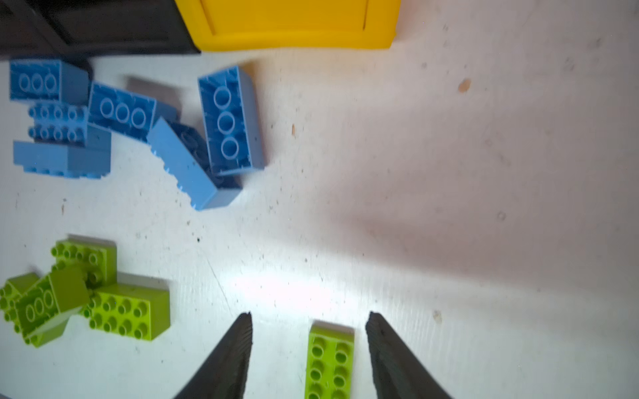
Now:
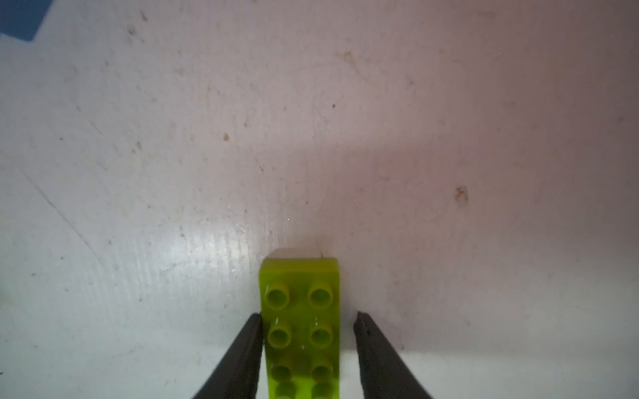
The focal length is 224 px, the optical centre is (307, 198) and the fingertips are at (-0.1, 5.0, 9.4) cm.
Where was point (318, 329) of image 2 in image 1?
[337, 376]
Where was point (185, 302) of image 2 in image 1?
[268, 344]
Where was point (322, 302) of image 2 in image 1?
[342, 360]
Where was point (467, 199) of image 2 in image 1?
[441, 320]
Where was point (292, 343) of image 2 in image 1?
[322, 381]
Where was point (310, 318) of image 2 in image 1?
[333, 369]
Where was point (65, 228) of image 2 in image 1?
[218, 289]
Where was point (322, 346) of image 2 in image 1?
[339, 387]
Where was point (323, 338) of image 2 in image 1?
[340, 383]
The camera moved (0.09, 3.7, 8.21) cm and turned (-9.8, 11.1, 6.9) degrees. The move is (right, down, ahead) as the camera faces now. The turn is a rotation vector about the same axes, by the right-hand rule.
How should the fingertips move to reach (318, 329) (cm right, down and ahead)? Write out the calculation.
Match in image 1: (337, 376)
Lens distortion: small, but non-square pixels can throw off triangulation
Depth ≈ 8.9 cm
Right of the camera ≈ 0.4 cm
Down from the camera ≈ 4.9 cm
From the fingertips = (right, down, depth) - fingertips = (0.4, 4.9, 8.9) - (-0.1, 5.0, 9.4) = (0.5, -0.1, -0.5) cm
If I closed now, would that point be between the fingertips? yes
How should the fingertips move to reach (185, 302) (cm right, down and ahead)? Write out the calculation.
Match in image 1: (268, 344)
Lens distortion: small
With the camera's turn undone = (268, 344) rotated by (9.8, -11.1, -6.9) degrees = (242, 305)
Shift in x = 242 - 185 = 57 px
Pixels from centre = 242 - 307 = -65 px
Depth = (focal length × move right - pixels from centre × move ahead) / shift = (224 × 0.09 - (-65) × 8.21) / 57 = (20.16 - (-533.65)) / 57 = 553.81 / 57 = 9.7 cm
Right of the camera ≈ -5.3 cm
Down from the camera ≈ 4.2 cm
From the fingertips = (right, down, depth) - fingertips = (-5.3, 4.2, 9.7) - (-0.1, 5.0, 9.4) = (-5.2, -0.8, 0.3) cm
If I closed now, would that point be between the fingertips? no
